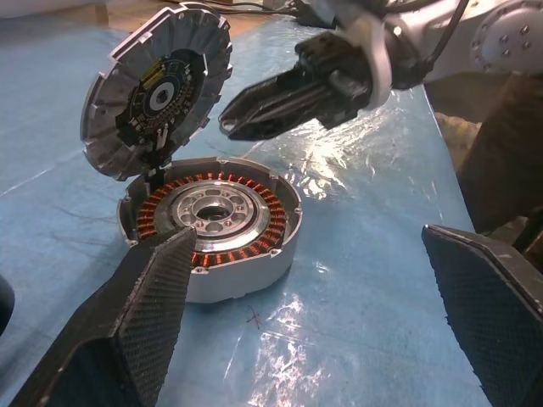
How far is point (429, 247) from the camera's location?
98 mm

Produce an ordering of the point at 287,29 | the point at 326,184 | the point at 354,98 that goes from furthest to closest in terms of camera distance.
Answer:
the point at 287,29, the point at 326,184, the point at 354,98

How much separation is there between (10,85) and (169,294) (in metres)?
0.42

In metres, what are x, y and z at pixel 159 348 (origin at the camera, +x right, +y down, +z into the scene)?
(-0.025, 0.031, 0.073)

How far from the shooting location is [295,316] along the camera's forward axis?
166 millimetres

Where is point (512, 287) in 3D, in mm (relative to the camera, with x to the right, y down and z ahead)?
(47, 16, 66)

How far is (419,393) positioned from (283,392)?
0.06m

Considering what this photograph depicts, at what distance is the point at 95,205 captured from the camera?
0.21 metres

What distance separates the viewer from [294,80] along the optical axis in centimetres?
23.3

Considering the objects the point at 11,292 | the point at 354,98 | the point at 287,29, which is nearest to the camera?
the point at 11,292

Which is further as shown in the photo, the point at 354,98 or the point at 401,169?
the point at 401,169

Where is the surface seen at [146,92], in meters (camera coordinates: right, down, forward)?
(-0.058, -0.051, 0.148)

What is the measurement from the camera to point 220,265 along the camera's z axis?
0.480 ft

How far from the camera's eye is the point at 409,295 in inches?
7.28

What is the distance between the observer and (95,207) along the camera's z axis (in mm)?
214

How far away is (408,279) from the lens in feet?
0.64

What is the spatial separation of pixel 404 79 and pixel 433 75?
3.1 cm

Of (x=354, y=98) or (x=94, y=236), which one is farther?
(x=354, y=98)

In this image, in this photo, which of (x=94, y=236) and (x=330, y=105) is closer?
(x=94, y=236)

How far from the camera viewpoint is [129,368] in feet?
0.20

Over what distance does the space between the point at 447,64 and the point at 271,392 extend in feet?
0.82

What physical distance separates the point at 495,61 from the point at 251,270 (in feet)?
0.79

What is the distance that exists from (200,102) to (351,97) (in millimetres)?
99
